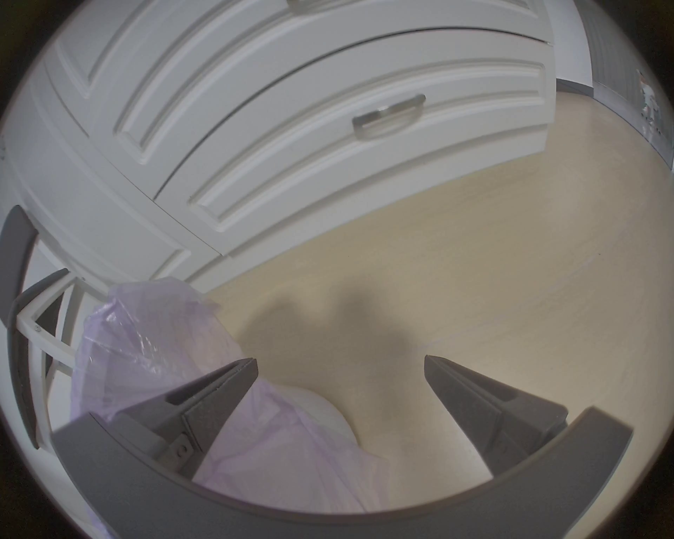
Check whether the spot at pixel (477, 368) lies at a greater depth than the spot at pixel (317, 341). True or false? Answer: False.
Compared with the spot at pixel (231, 188), is the spot at pixel (417, 178) closer to the camera? True or false? Answer: False.
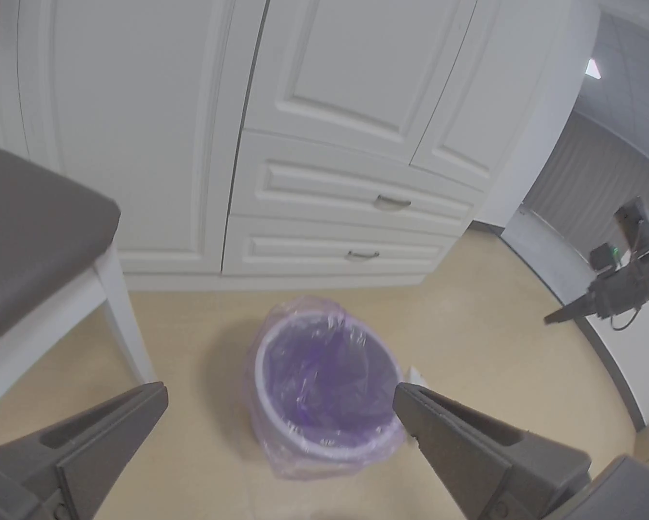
Check whether the spot at pixel (236, 200) lies at a greater depth than the spot at pixel (361, 202). True or false? Answer: False.
Compared with the spot at pixel (363, 163), is the spot at pixel (96, 432) closer to the camera? True or false? Answer: True.
